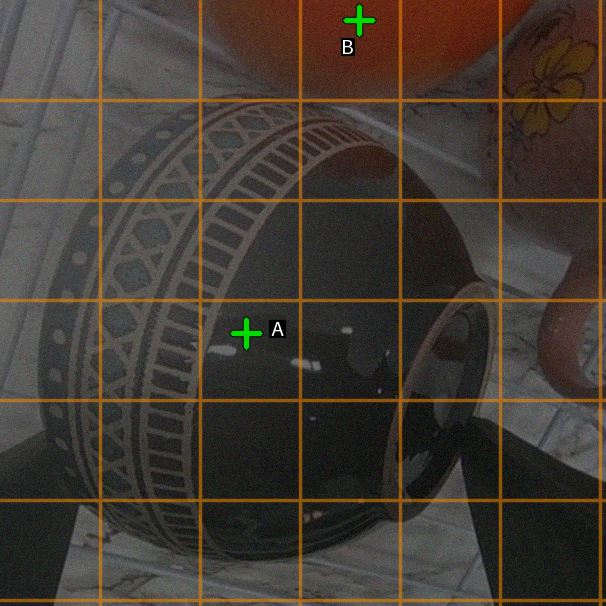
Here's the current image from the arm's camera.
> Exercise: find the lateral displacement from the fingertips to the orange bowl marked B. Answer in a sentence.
The arm's lateral step to align the jaws with the orange bowl marked B is 20 mm to the right.
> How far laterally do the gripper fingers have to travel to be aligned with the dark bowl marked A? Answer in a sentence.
The left/right displacement of the dark bowl marked A relative to the tool tip is 2 mm to the left.
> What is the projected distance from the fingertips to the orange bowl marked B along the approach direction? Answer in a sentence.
The axial distance from the jaws to the orange bowl marked B is 66 mm.
